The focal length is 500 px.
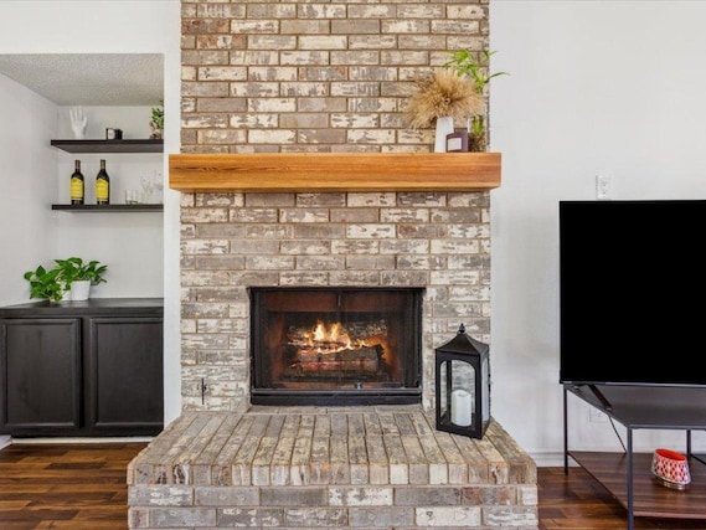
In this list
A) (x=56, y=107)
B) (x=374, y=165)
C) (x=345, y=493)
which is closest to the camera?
(x=345, y=493)

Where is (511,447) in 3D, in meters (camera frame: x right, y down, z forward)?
(0.62, 0.71, 1.96)

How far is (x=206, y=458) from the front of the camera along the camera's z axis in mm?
1811

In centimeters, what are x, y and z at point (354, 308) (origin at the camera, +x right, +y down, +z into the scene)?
(1, 21, 245)

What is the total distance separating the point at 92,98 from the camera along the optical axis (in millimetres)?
3134

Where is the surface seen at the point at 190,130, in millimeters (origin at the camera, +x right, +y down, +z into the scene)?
(-775, -639, 2342)

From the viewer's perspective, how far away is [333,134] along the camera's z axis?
2352 mm

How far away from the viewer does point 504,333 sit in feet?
8.50

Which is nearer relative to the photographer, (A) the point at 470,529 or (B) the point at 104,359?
(A) the point at 470,529

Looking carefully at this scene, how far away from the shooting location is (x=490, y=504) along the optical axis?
180cm

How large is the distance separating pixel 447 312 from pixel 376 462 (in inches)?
32.5

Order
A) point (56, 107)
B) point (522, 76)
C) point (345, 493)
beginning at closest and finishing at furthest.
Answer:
1. point (345, 493)
2. point (522, 76)
3. point (56, 107)

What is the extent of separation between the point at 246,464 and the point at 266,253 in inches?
37.8

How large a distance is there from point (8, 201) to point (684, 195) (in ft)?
12.2

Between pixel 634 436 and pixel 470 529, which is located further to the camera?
pixel 634 436

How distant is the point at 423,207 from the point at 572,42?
1.20 metres

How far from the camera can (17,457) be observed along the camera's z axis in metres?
2.67

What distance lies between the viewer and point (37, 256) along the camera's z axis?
308cm

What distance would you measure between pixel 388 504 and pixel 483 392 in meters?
0.60

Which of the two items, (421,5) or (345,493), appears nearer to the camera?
(345,493)

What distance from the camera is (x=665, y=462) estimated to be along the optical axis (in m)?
2.18

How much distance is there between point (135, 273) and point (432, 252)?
204 cm

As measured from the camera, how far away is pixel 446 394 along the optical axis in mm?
2261
